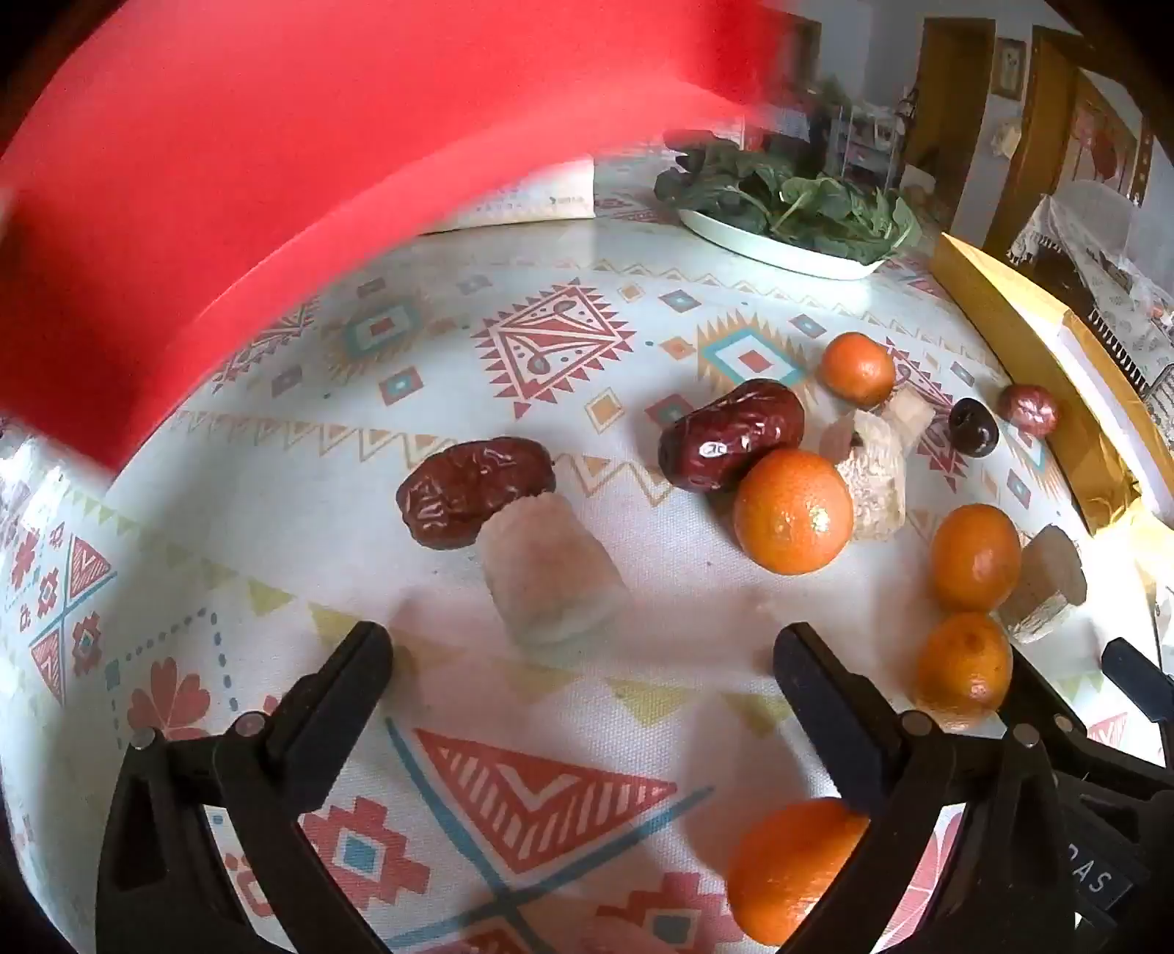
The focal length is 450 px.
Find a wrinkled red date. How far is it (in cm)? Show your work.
Pixel: (462, 485)
Edge pixels: (408, 527), (538, 443)
Apparent size = √((538 - 408)² + (527 - 443)²) = 155 px
Real size ≈ 4.1 cm
Depth = focal length × real size / apparent size = 450 × 4.1 / 155 = 11.9 cm
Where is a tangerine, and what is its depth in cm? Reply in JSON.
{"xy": [858, 369], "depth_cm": 14.5}
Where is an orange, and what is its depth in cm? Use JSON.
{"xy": [792, 508], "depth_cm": 10.2}
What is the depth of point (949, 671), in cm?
8.0
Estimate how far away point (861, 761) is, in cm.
6.1
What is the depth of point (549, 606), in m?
0.092
